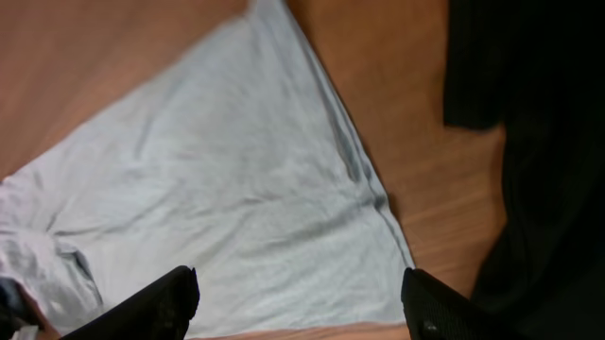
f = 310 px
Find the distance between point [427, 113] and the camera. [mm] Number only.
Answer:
219
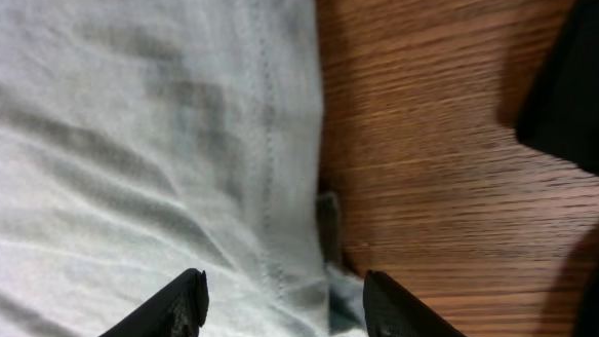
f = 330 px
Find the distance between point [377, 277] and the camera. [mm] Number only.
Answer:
88
